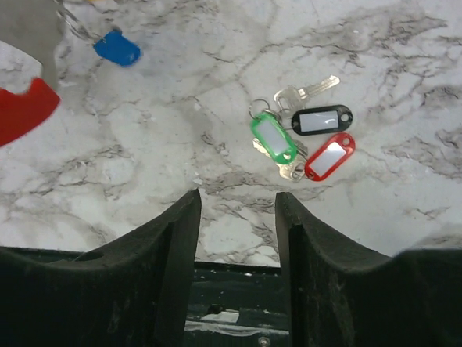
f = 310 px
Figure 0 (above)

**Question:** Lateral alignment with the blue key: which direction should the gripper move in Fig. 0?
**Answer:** left

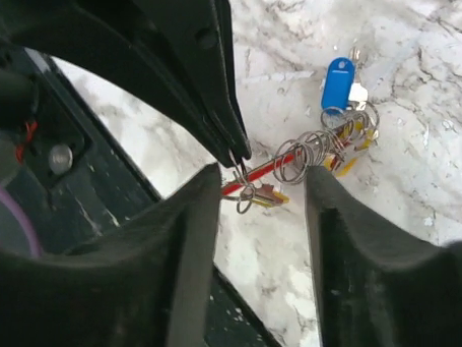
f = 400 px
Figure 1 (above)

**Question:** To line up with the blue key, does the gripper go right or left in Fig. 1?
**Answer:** right

